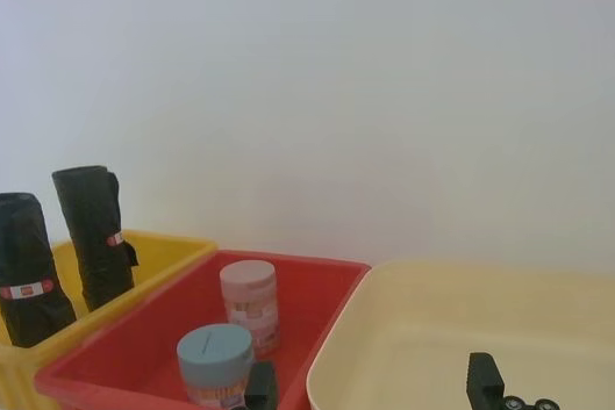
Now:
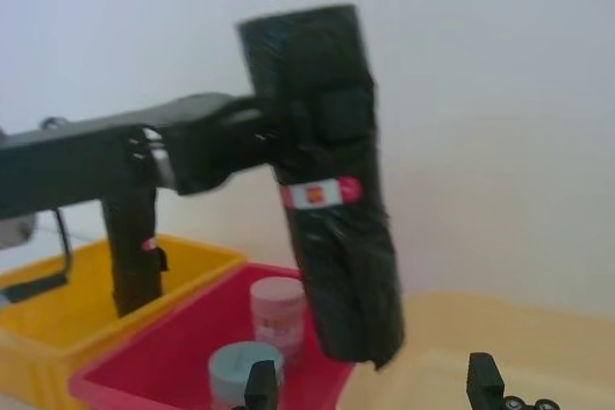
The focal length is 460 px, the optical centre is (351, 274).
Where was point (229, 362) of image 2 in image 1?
[198, 345]
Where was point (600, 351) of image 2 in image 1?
[571, 308]
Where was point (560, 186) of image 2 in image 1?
[521, 148]
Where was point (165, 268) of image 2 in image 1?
[135, 263]
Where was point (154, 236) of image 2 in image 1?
[119, 231]
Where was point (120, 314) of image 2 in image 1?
[89, 310]
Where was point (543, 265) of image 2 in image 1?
[511, 228]
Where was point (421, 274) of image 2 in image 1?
[392, 248]
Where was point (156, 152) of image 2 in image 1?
moved
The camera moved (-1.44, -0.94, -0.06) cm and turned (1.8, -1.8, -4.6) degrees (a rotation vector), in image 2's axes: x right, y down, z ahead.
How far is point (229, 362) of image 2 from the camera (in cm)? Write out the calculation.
Same point in image 1: (198, 345)
Lens distortion: small
With the camera's turn undone = (198, 345) rotated by (-1.8, 1.8, 4.6) degrees = (207, 347)
Disparity in x = 207 - 229 = -22 px
Pixels from centre = 207 - 351 = -144 px
Depth = (focal length * move right - pixels from centre * move ahead) / disparity = (460 * (-1.44) - (-144) * (-0.06)) / (-22) = (-662.4 - 8.64) / (-22) = -671.04 / (-22) = 30.5 cm
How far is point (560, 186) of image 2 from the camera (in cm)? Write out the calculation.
Same point in image 1: (521, 148)
Lens distortion: small
With the camera's turn undone = (521, 148) rotated by (-1.8, 1.8, 4.6) degrees = (545, 177)
Disparity in x = 545 - 560 = -15 px
Pixels from centre = 545 - 351 = 194 px
Depth = (focal length * move right - pixels from centre * move ahead) / disparity = (460 * (-1.44) - 194 * (-0.06)) / (-15) = (-662.4 - (-11.64)) / (-15) = -650.76 / (-15) = 43.4 cm
